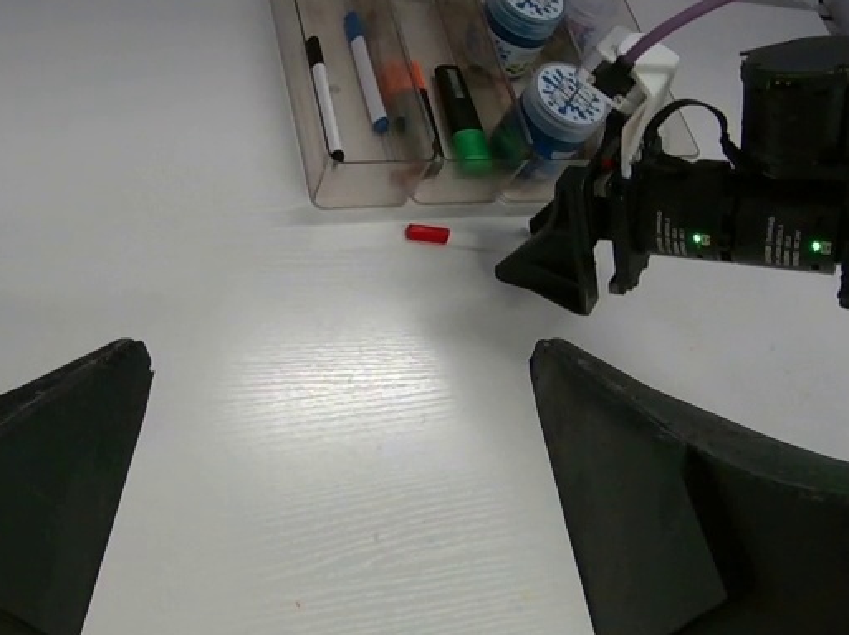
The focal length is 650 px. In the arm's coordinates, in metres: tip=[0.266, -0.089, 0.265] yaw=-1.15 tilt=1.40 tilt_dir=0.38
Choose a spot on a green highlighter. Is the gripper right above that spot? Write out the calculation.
Green highlighter: at (460, 113)
Where the gripper would land: (239, 520)
Gap right in the picture ≈ 0.149 m
Gap up in the picture ≈ 0.320 m
Picture right, in the arm's axes = (cos(yaw), sin(yaw)) = (cos(-1.15), sin(-1.15)) = (0.408, -0.913)
Picture up, in the arm's axes = (-sin(yaw), cos(yaw)) = (0.913, 0.408)
Move = gap right × picture right + gap up × picture up = 0.149 × (0.408, -0.913) + 0.320 × (0.913, 0.408) = (0.353, -0.005) m
New position = tip + move = (0.266, -0.089) + (0.353, -0.005) = (0.619, -0.094) m
Distance to move = √(0.353² + (-0.005)²) = 0.353 m
Lined up (within 0.02 m)? 0.353 ≥ 0.02, so no
